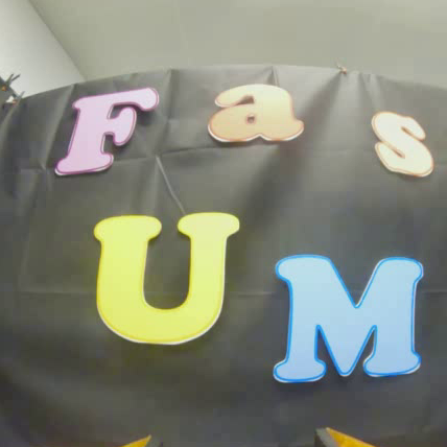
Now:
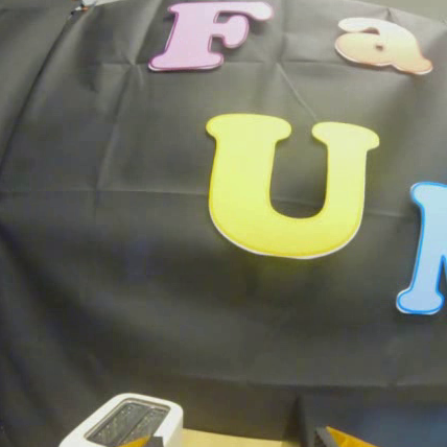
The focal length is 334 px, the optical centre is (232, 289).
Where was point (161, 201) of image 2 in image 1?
[63, 299]
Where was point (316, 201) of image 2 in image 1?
[182, 291]
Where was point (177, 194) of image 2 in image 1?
[74, 294]
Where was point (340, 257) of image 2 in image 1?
[215, 337]
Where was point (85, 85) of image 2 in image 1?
[7, 191]
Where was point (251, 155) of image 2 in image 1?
[128, 255]
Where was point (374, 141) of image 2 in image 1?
[234, 226]
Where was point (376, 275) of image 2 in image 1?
[253, 349]
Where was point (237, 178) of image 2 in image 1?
[117, 277]
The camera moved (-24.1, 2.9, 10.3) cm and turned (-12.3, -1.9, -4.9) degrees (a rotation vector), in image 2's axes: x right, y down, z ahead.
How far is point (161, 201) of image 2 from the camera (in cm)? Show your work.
Same point in image 1: (63, 299)
Lens distortion: too large to triangulate
Estimated depth ≈ 64.3 cm
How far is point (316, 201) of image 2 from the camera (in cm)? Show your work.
Same point in image 1: (182, 291)
Lens distortion: too large to triangulate
Estimated depth ≈ 64.2 cm
